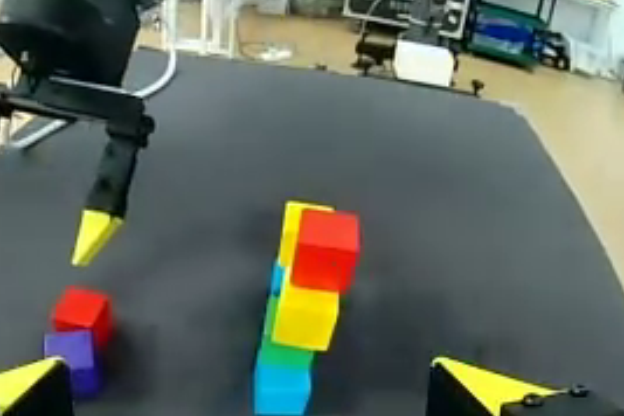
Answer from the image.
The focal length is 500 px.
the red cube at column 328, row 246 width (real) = 0.03 m
